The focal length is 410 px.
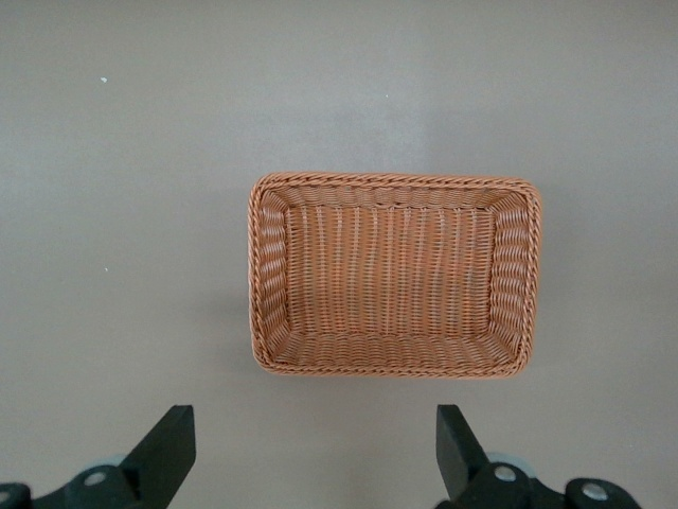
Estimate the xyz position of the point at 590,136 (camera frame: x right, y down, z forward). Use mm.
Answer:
(318, -157, 522)

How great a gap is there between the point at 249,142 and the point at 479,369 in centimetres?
40.3

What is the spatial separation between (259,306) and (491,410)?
353 millimetres

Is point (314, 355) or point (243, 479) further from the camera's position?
point (243, 479)

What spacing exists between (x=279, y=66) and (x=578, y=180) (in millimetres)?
411

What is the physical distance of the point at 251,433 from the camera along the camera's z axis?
57.6cm

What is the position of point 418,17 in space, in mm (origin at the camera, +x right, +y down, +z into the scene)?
(95, -299, 504)

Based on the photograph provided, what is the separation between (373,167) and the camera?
52.8 cm

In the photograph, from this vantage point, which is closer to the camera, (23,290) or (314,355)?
(314,355)

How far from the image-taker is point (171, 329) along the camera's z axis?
1.828 feet

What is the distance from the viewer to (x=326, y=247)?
53.7 cm

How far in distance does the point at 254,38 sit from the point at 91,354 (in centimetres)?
47.4

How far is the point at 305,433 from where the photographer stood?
57.6 centimetres

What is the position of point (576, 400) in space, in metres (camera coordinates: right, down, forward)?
(0.327, 0.197, 0.568)

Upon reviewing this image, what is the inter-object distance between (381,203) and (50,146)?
0.43m

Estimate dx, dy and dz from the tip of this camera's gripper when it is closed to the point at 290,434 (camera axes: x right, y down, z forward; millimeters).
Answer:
(-62, 184, 412)

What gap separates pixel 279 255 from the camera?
52.3cm

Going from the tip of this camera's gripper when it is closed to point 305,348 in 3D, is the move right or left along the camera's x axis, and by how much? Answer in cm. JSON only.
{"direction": "left", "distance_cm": 3.7}

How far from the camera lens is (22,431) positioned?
0.58 m

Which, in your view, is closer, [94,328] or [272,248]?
[272,248]

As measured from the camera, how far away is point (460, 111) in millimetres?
519

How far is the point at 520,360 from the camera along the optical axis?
49.7cm

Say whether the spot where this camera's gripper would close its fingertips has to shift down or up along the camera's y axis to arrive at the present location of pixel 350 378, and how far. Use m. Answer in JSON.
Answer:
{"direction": "down", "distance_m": 0.101}

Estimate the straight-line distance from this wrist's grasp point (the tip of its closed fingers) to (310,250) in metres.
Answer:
0.38

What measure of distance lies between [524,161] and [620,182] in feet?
0.42
